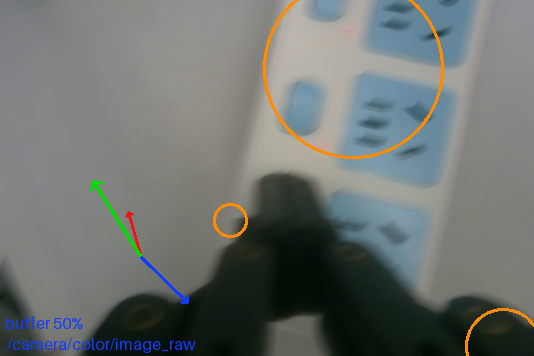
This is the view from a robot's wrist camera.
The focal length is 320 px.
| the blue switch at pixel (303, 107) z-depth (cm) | 11.1 |
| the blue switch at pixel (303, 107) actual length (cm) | 1.8 |
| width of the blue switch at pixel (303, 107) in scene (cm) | 1.1 |
